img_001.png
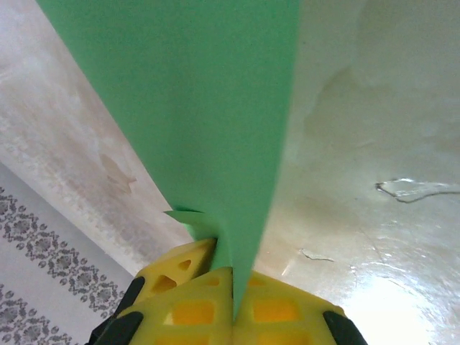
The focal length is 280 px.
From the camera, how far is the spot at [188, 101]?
About 8.1 cm
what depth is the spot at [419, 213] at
About 6.4 cm
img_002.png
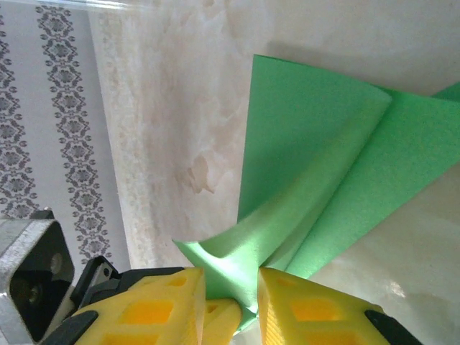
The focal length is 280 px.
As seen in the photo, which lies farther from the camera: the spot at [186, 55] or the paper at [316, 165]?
The spot at [186, 55]
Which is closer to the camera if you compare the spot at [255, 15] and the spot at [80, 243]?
The spot at [255, 15]
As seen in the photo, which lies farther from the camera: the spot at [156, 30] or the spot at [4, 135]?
The spot at [4, 135]
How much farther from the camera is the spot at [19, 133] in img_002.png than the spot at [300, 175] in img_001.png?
54.4 cm
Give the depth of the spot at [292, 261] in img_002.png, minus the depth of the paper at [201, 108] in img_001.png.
3.5 cm
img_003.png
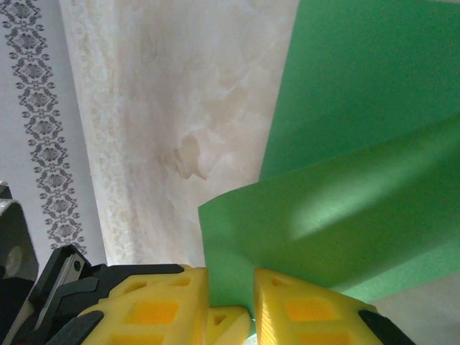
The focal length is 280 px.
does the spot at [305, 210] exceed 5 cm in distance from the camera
Yes
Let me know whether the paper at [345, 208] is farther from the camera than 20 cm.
No
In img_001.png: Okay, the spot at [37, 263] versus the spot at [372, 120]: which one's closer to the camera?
The spot at [372, 120]
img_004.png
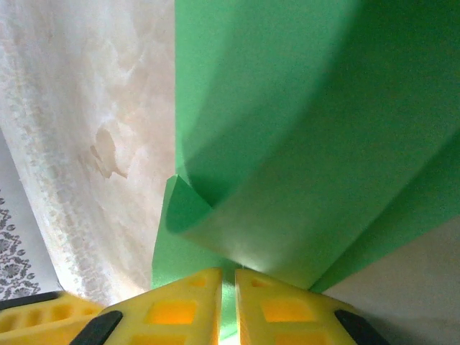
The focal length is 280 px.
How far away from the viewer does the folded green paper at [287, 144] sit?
About 6.2 cm
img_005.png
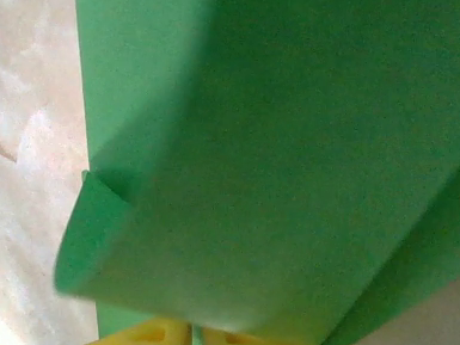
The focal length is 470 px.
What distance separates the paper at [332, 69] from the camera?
About 5.2 cm
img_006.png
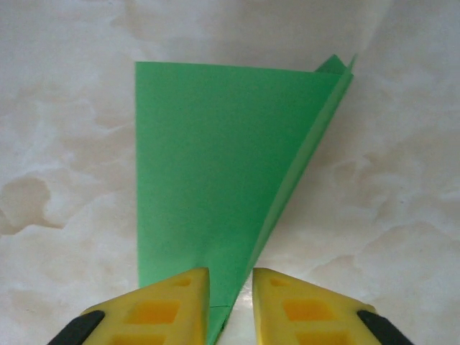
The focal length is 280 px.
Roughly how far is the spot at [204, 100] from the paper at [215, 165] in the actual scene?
About 2.6 cm
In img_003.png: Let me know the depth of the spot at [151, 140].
About 23.0 cm
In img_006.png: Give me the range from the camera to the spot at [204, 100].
About 11.1 cm
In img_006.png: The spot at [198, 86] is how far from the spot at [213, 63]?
About 1.5 cm
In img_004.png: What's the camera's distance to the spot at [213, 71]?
About 7.4 cm
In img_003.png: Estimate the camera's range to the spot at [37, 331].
About 11.8 cm
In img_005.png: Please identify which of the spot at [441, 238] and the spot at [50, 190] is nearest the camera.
The spot at [441, 238]
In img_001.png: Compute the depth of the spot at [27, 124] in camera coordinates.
About 22.4 cm
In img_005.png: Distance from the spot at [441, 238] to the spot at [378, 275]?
About 1.1 cm
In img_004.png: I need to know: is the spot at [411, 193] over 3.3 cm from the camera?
Yes
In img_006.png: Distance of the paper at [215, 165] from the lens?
About 11.6 cm
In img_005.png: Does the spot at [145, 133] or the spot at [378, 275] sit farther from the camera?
The spot at [145, 133]
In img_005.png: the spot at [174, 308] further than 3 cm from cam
Yes
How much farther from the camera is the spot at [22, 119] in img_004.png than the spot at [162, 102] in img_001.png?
22.9 cm
